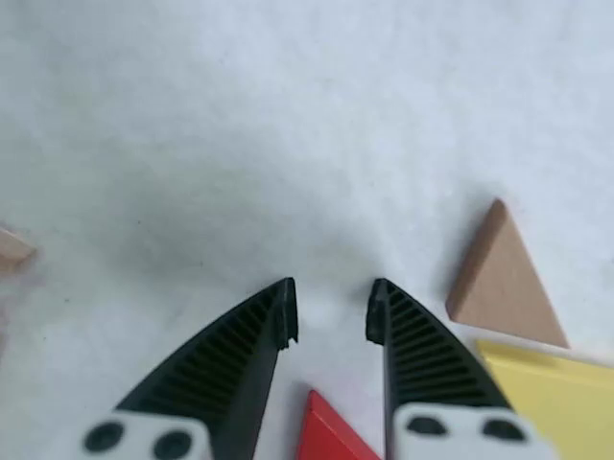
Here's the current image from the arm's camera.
the point at [154, 317] or the wood-coloured triangle at [504, 278] farther away ... the point at [154, 317]
more distant: the point at [229, 105] or the point at [4, 317] ... the point at [4, 317]
depth reading for the point at [32, 157] ... 110 mm
the point at [187, 407] depth (from camera) ... 82 mm
range to the point at [359, 172] ... 106 mm
